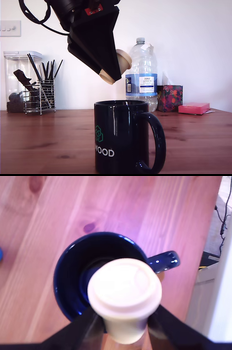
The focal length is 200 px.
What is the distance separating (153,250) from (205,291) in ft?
0.285

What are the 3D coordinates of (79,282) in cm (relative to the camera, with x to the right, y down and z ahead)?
(-4.4, 2.3, 24.9)

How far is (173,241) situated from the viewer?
0.887 ft

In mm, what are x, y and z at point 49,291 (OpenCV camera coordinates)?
(-84, 36, 259)

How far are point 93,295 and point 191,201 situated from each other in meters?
0.232

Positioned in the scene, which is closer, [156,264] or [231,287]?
[156,264]

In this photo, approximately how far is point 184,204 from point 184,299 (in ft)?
0.414

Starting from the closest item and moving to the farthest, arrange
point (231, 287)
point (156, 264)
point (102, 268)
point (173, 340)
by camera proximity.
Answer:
point (173, 340) → point (102, 268) → point (156, 264) → point (231, 287)

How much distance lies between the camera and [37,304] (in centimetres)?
25.7

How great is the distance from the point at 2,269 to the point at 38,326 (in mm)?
85

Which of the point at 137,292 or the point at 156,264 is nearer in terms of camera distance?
the point at 137,292

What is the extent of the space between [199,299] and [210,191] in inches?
5.77

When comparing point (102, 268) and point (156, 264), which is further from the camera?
point (156, 264)

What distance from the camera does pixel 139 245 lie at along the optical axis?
26.8 centimetres

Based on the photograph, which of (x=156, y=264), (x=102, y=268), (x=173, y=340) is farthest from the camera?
(x=156, y=264)

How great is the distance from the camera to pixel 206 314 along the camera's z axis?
0.848ft

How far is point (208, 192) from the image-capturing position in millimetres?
278

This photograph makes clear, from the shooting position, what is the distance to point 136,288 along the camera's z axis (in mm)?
98

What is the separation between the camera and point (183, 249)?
27.0 cm

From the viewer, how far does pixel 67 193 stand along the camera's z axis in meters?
0.272

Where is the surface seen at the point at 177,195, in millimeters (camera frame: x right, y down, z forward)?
(83, -92, 277)

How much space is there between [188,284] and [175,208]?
0.102m

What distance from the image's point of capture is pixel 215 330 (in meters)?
0.249
